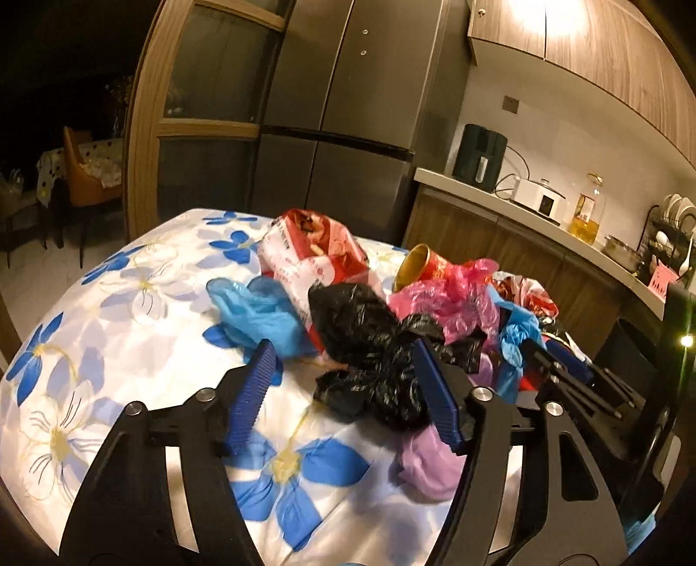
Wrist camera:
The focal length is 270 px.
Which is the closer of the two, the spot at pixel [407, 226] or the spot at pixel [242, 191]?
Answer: the spot at pixel [407, 226]
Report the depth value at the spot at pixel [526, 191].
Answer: around 910 mm
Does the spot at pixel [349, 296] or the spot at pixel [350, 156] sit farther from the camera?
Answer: the spot at pixel [350, 156]
